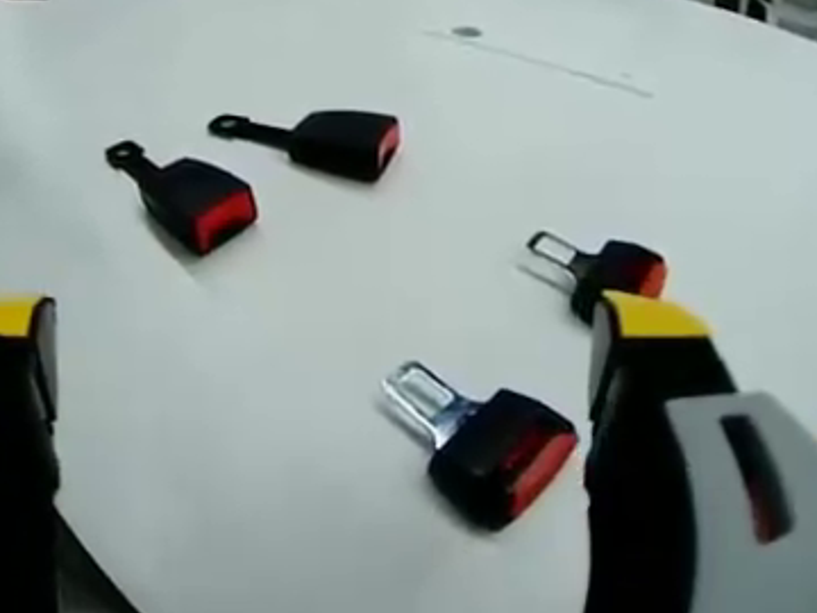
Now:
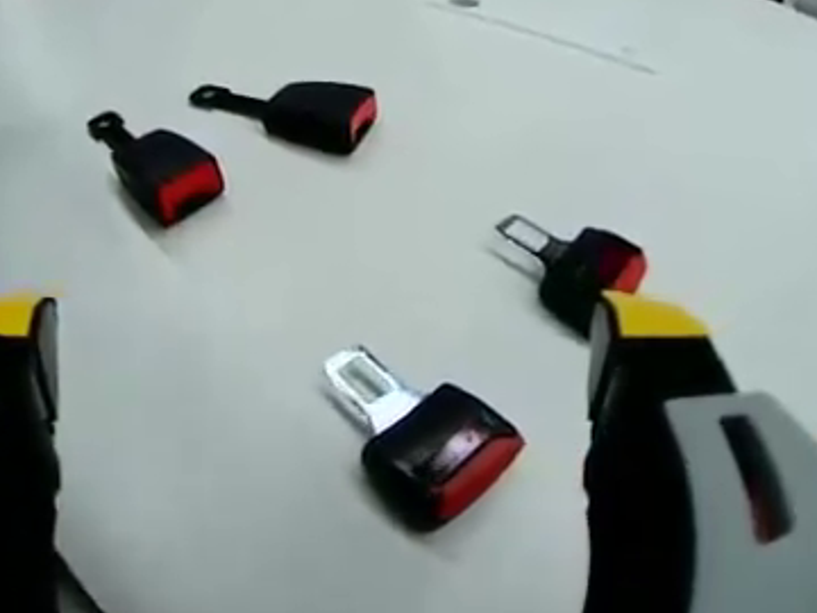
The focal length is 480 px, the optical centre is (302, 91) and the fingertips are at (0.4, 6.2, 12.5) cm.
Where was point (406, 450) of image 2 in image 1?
[475, 455]
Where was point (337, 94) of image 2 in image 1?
[361, 122]
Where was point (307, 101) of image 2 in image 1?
[332, 129]
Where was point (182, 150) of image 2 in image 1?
[214, 179]
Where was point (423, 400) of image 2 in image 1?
[481, 408]
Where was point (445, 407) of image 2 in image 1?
[508, 412]
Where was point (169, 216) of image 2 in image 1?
[204, 245]
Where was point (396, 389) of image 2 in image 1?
[452, 399]
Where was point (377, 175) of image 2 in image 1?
[405, 200]
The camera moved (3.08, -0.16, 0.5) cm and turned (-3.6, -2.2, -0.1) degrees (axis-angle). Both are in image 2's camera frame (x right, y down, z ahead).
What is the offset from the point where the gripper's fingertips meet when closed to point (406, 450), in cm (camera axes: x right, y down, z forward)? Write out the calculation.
Same point in image 1: (475, 455)
Lens distortion: too large to triangulate
Estimated depth ≈ 12.6 cm
Right of the camera ≈ 3.5 cm
Down from the camera ≈ 12.1 cm
From the fingertips = (right, down, depth) - fingertips = (3.5, 12.1, 12.6) - (0.4, 6.2, 12.5) = (3.1, 5.9, 0.1) cm
Between the fingers? no
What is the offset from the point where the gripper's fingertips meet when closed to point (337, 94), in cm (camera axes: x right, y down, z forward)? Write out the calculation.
Same point in image 1: (361, 122)
Lens distortion: small
Corrected for the turn = (361, 122) rotated by (3.6, 2.2, 0.1) degrees = (380, 92)
Disparity in x = 380 - 337 = 43 px
Pixels from centre = 380 - 302 = 78 px
Depth = (focal length × move right - pixels from centre × move ahead) / disparity = (480 × 3.08 - 78 × 0.5) / 43 = (1478.4 - 39) / 43 = 1439.4 / 43 = 33.5 cm
Right of the camera = (x - centre x) × depth / focal length = (337 - 302) × 33.5 / 480 = 2.4 cm
Down from the camera = (y - centre y) × depth / focal length = (94 - 91) × 33.5 / 480 = 0.2 cm
From the fingertips = (right, down, depth) - fingertips = (2.4, 0.2, 33.5) - (0.4, 6.2, 12.5) = (2.0, -6.0, 21.0) cm
Between the fingers? no
